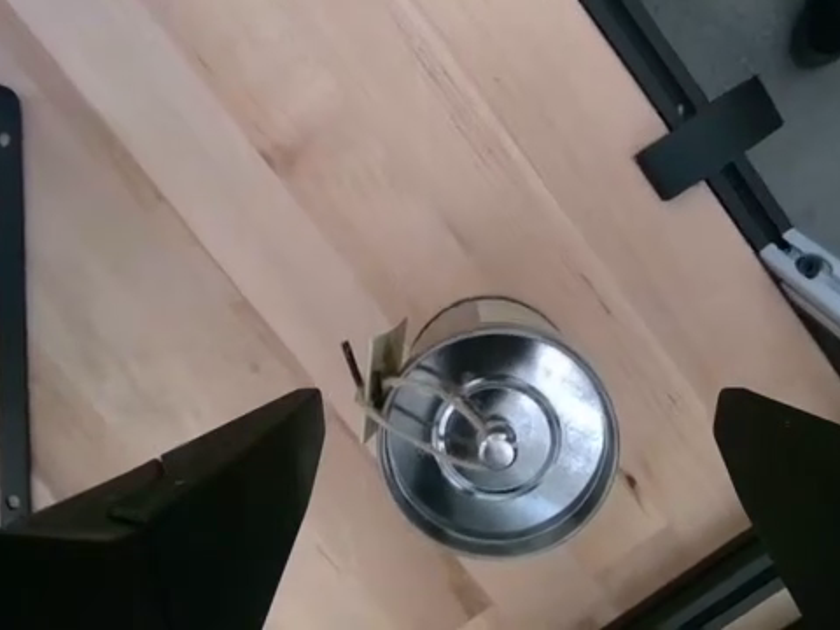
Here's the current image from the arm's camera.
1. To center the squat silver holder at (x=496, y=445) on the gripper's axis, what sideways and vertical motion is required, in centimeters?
Left: 0.4 cm; down: 3.6 cm
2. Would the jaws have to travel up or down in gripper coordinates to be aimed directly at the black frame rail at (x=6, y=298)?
Down
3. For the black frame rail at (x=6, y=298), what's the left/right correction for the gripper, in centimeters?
Left: 22.9 cm
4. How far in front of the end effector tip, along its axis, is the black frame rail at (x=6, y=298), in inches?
6.0 in
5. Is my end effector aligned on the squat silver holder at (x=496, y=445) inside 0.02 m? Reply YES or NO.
NO
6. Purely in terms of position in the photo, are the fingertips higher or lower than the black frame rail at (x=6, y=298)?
Lower
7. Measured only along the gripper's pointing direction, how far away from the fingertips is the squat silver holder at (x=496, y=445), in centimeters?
4.7 cm
